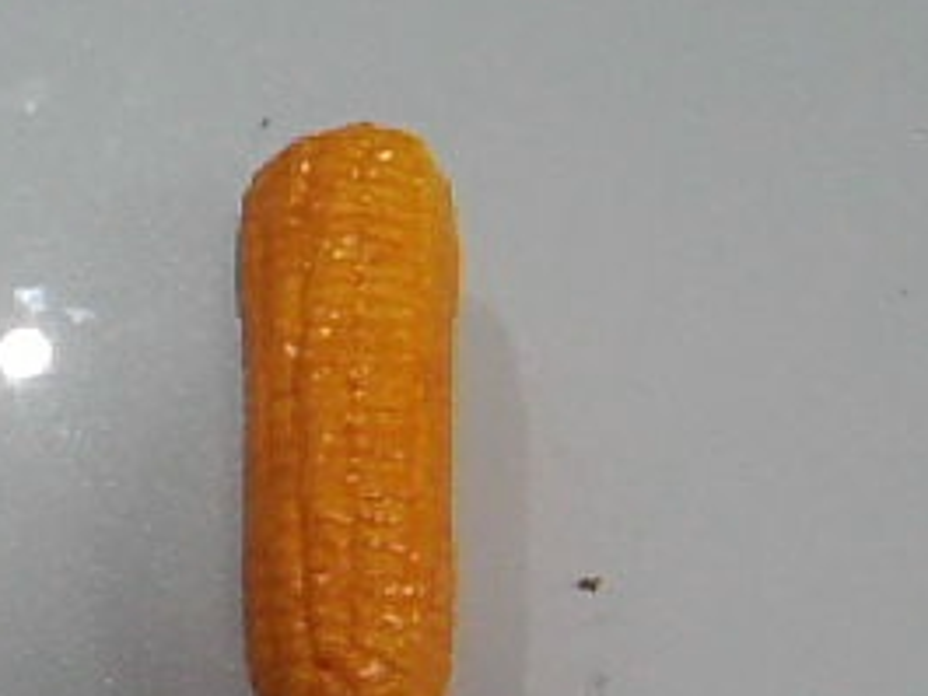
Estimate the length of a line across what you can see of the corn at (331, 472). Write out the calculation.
True span ≈ 3.7 cm
Edges: (246, 472), (449, 472)
Span in pixels = 449 - 246 = 203 px
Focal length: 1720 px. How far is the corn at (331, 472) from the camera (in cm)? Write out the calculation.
Depth = focal length × true span / span in pixels = 1720 × 3.7 / 203 = 31.3 cm
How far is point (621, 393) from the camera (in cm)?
35.5
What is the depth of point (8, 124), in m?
0.406
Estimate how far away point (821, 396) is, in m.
0.349
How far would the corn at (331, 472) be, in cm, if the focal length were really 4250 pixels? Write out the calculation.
Depth = focal length × true span / span in pixels = 4250 × 3.7 / 203 = 77.5 cm
